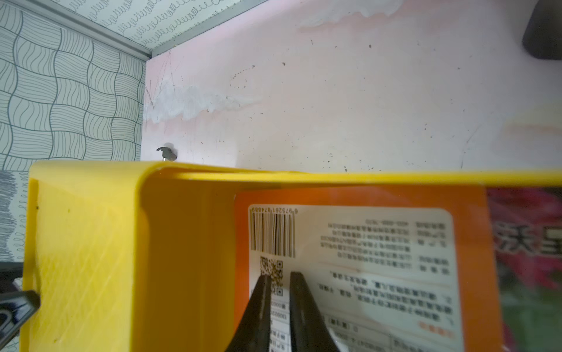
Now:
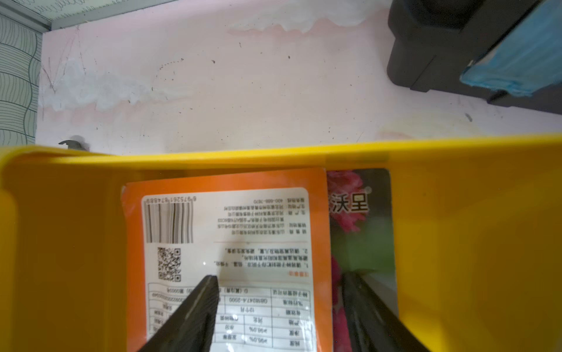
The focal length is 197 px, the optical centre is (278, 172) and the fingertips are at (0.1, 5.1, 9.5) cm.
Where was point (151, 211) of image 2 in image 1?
[255, 219]
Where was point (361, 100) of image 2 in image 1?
[476, 86]
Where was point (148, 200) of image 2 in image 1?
[253, 208]
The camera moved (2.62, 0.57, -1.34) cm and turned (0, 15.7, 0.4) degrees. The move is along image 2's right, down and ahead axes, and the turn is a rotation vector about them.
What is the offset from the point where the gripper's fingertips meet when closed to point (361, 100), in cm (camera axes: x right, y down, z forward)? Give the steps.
Match in image 1: (476, 86)
Lens distortion: small
With the camera's turn undone = (476, 86) rotated by (0, -15.7, -0.4) degrees = (389, 101)
Disparity in x = 389 - 361 = 28 px
Pixels from centre = 389 - 278 = 111 px
Depth = (focal length × move right - pixels from centre × move ahead) / disparity = (197 × 2.62 - 111 × (-1.34)) / 28 = (516.14 - (-148.74)) / 28 = 664.88 / 28 = 23.7 cm
Right of the camera ≈ 10.0 cm
Down from the camera ≈ -8.1 cm
Offset = (right, down, depth) - fingertips = (10.0, -8.1, 23.7) - (0.1, 5.1, 9.5) = (9.9, -13.2, 14.2) cm
Between the fingers? no
